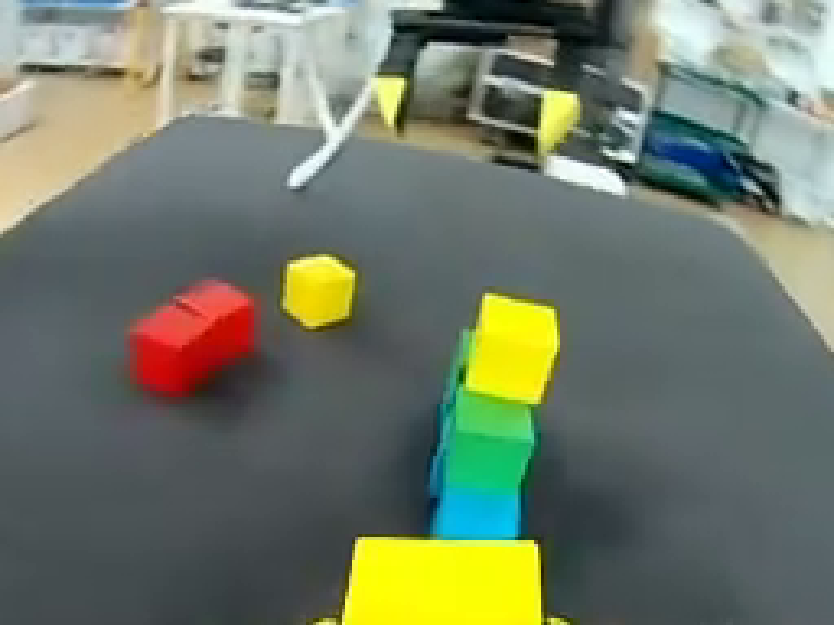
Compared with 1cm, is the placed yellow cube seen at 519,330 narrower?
no
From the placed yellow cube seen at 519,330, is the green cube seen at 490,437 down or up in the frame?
down
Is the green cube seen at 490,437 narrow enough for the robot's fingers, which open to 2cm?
no
